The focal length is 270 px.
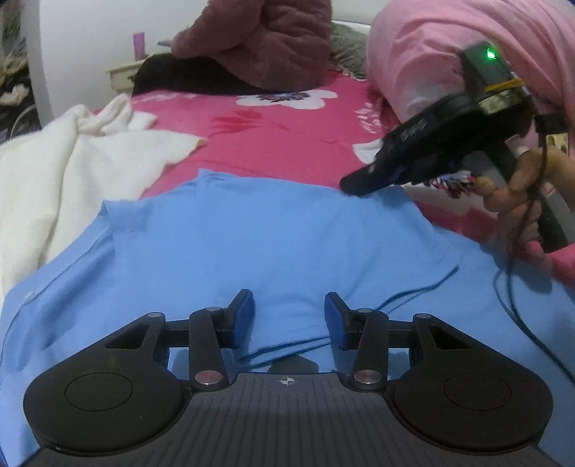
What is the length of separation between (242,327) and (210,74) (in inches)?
24.63

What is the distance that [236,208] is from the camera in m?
0.209

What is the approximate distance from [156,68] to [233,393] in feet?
2.615

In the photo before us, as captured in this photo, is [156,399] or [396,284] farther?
[396,284]

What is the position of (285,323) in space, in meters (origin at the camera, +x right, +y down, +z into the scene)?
(-0.002, 0.048, 0.141)

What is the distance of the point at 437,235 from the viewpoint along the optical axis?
0.193 metres

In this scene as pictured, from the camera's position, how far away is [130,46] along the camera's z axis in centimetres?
91.1

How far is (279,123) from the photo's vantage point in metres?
0.383

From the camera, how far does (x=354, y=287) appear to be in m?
0.161

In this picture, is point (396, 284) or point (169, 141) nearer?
point (396, 284)

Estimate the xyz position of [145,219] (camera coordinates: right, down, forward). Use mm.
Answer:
(-119, -14, 199)

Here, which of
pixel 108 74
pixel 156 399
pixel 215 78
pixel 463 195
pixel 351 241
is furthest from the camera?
pixel 108 74

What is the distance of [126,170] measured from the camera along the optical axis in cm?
25.4

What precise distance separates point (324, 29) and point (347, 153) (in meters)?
0.446

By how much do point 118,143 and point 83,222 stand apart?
0.150 meters

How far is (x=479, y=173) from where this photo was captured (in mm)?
163

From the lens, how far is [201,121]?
0.396m

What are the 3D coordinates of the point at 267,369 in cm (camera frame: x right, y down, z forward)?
(-1.1, 6.7, 12.4)

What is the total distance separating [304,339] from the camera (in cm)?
13.3

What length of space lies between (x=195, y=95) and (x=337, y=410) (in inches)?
25.59

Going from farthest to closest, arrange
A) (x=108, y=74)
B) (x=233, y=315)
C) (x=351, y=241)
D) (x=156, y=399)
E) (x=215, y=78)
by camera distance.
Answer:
(x=108, y=74), (x=215, y=78), (x=351, y=241), (x=233, y=315), (x=156, y=399)

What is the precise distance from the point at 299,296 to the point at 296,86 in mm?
567

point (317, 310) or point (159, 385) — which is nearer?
point (159, 385)
